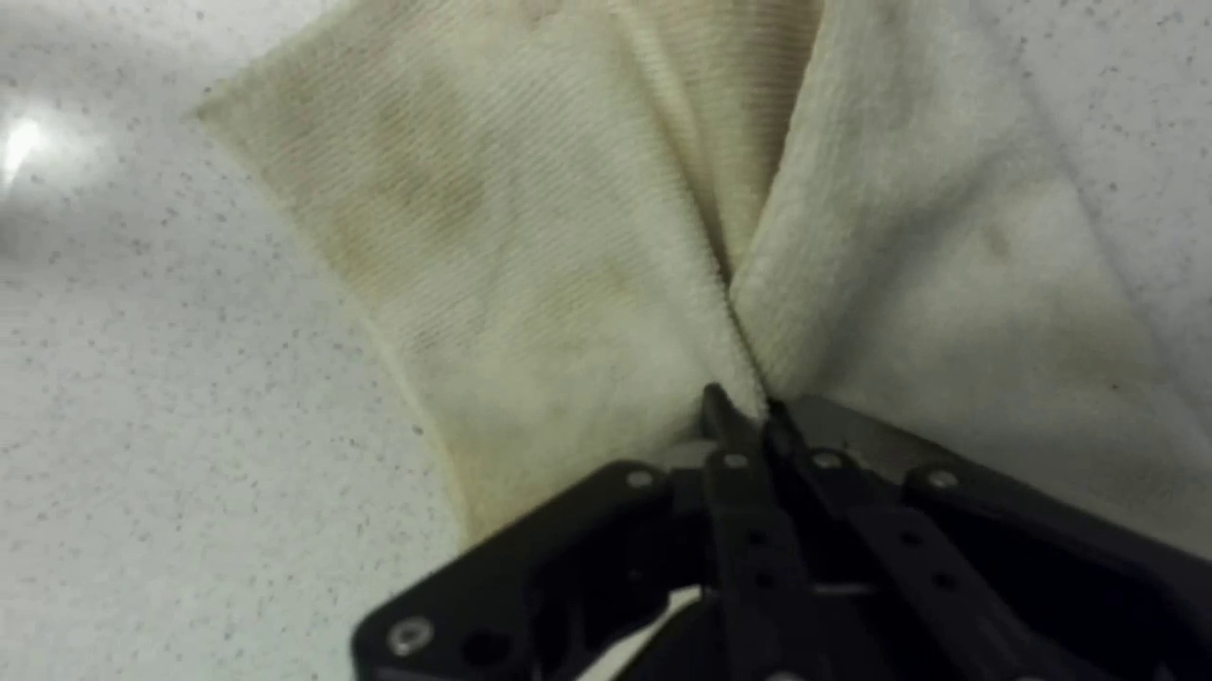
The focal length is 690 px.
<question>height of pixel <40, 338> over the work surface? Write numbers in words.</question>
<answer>Zero inches.</answer>
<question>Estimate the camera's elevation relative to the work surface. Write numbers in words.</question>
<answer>Seven inches.</answer>
